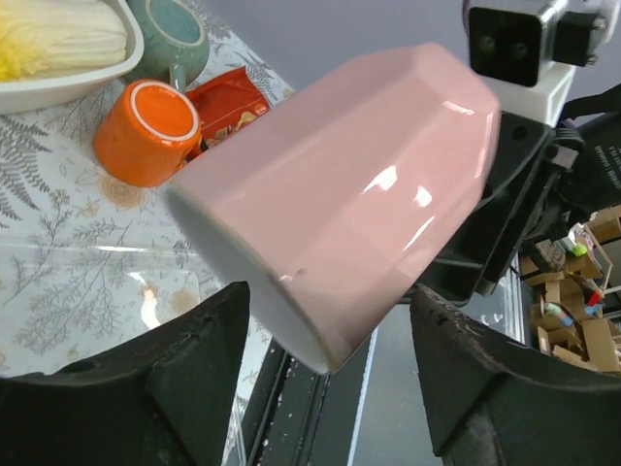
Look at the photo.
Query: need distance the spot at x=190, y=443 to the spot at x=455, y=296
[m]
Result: 0.168 m.
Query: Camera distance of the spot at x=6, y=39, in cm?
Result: 36.1 cm.
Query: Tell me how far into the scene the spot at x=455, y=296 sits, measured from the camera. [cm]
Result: 22.2 cm.
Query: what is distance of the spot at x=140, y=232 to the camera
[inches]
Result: 18.0 in.
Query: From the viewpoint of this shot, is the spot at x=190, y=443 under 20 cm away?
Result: Yep.
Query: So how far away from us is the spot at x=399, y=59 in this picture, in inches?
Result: 5.6 in.
